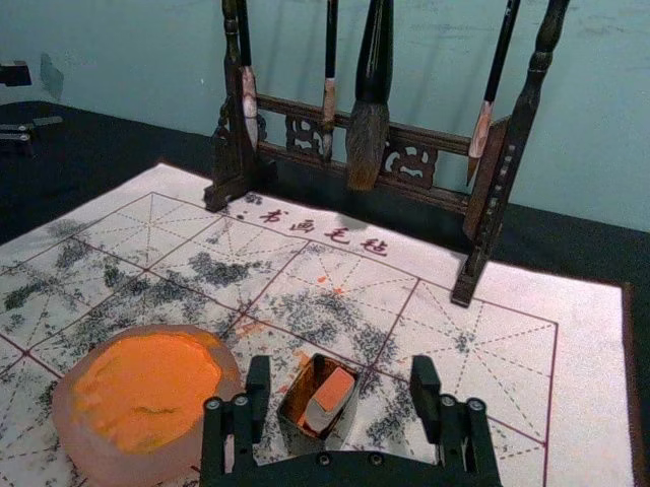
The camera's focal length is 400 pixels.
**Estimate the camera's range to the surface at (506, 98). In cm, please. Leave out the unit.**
37.3

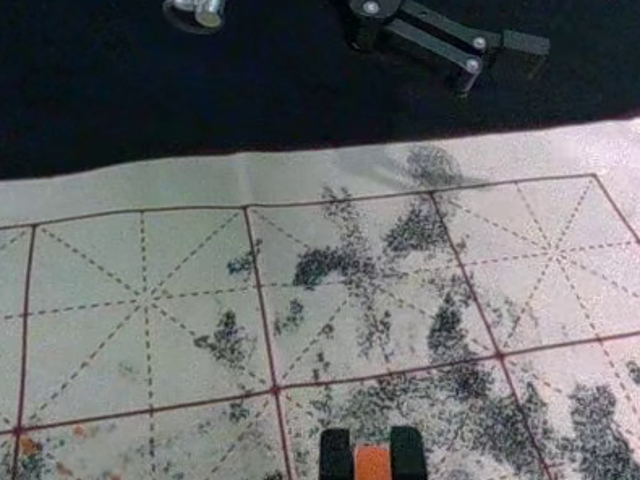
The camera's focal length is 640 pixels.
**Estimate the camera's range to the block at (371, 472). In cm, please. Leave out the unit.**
14.8

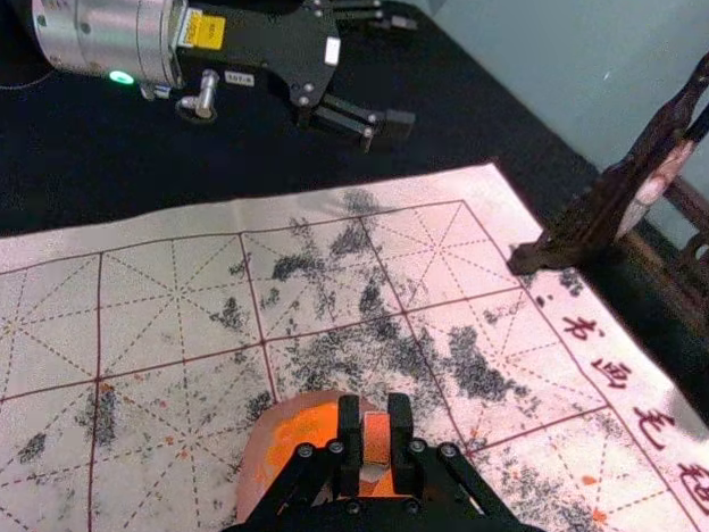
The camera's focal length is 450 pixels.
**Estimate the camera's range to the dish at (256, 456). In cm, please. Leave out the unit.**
22.9

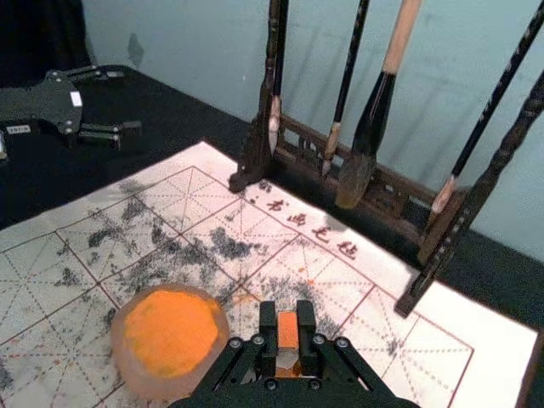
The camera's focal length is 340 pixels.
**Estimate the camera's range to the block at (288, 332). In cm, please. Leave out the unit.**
15.4

